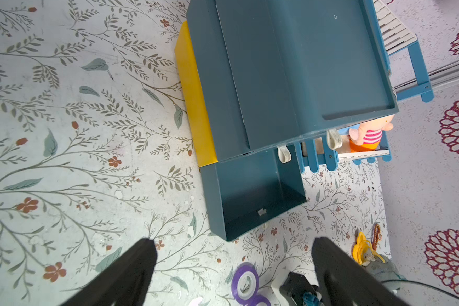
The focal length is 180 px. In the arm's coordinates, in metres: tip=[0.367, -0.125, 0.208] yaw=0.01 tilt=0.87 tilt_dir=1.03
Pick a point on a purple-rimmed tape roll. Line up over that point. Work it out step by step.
Purple-rimmed tape roll: at (246, 270)
Going straight down, the gripper lands at: (167, 213)
Offset right in the picture ≈ 0.140 m
Offset up in the picture ≈ -0.098 m
Picture right, in the arm's axes = (cos(yaw), sin(yaw)) = (cos(0.01), sin(0.01)) = (1.000, 0.010)
Picture up, in the arm's axes = (-sin(yaw), cos(yaw)) = (-0.010, 1.000)
Move = offset right × picture right + offset up × picture up = 0.140 × (1.000, 0.010) + (-0.098) × (-0.010, 1.000) = (0.141, -0.097) m
New position = tip + move = (0.367, -0.125) + (0.141, -0.097) = (0.508, -0.222) m
Length of the move = √(0.141² + (-0.097)²) = 0.171 m
Already lined up (within 0.02 m)? 0.171 ≥ 0.02, so no
